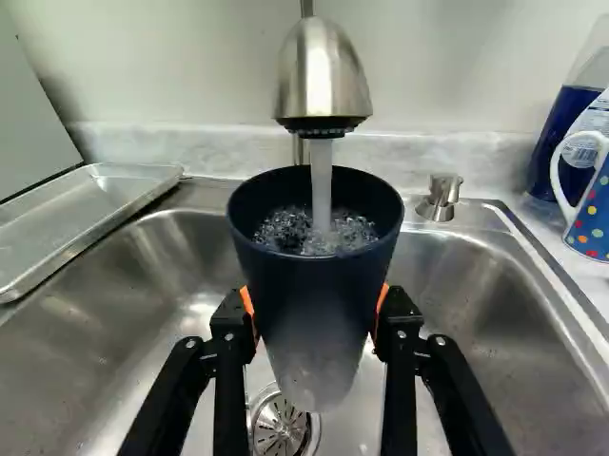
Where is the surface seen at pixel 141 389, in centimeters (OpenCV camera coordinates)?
(-26.4, 22.9, 34.5)

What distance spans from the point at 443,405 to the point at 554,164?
342 mm

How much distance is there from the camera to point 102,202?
386 millimetres

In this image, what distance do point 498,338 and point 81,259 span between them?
517 mm

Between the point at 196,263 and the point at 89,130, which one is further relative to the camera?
the point at 89,130

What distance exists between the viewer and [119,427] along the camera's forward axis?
0.311 m

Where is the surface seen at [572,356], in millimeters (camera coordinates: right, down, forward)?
(218, 99, 185)

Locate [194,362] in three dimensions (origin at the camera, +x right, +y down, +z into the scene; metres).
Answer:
(-0.059, 0.061, 0.113)

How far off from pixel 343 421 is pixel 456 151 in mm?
446

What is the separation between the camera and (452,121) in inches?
14.42

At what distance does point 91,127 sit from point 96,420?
1.720ft

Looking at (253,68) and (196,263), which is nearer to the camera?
(253,68)

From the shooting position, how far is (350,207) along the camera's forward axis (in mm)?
145

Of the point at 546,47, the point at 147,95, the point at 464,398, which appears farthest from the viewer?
the point at 147,95

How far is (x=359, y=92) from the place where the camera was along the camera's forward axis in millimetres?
105

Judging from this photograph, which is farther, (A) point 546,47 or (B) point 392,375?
(A) point 546,47

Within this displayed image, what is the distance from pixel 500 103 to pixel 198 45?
47.9cm

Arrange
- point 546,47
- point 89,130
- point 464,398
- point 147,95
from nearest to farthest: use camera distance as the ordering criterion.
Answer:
point 464,398
point 546,47
point 147,95
point 89,130

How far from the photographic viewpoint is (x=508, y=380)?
0.242m

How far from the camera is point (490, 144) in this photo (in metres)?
0.355

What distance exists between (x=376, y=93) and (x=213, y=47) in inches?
10.59

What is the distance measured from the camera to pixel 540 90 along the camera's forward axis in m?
0.321

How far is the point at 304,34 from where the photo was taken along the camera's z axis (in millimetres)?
110
